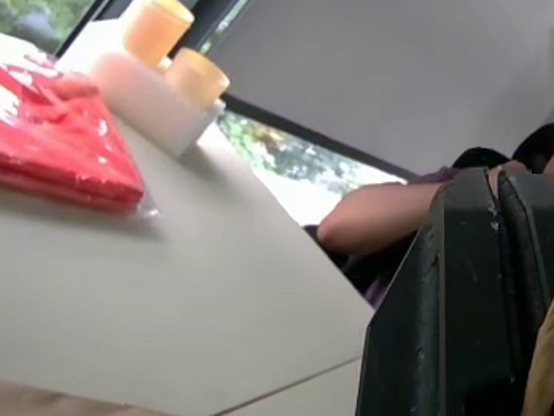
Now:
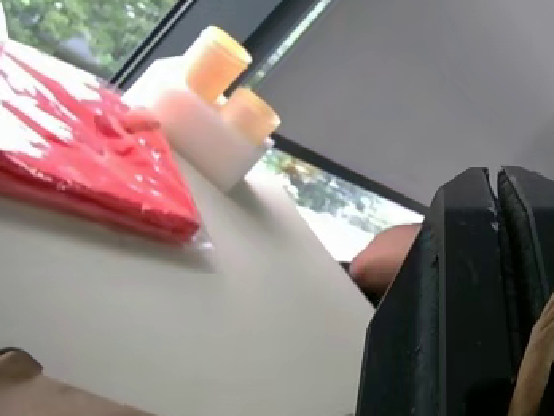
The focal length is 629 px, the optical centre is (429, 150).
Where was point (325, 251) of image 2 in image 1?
[286, 214]
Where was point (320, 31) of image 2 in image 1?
out of view
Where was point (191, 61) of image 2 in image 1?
[129, 22]
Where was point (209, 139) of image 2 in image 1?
[154, 104]
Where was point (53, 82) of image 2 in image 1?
out of view
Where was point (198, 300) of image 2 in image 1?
[143, 269]
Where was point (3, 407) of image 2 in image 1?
out of view
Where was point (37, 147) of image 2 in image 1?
out of view
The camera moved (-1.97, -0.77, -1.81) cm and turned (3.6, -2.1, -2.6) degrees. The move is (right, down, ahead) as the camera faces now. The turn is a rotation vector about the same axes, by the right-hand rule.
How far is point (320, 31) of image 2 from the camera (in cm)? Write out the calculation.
In image 1: out of view, so can't triangulate
Depth ≈ 110.0 cm
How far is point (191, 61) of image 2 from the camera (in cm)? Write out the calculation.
In image 1: (129, 22)
Lens distortion: small
Without the rotation = (129, 22) rotated by (-3.6, 2.1, 2.6) degrees = (165, 52)
Parallax in x = 165 - 191 = -26 px
Pixels from centre = 165 - 429 = -264 px
Depth = (focal length · move right - pixels from centre · move ahead) / parallax = (629 · (-1.97) - (-264) · (-1.81)) / (-26) = (-1239.13 - 477.84) / (-26) = -1716.97 / (-26) = 66.0 cm
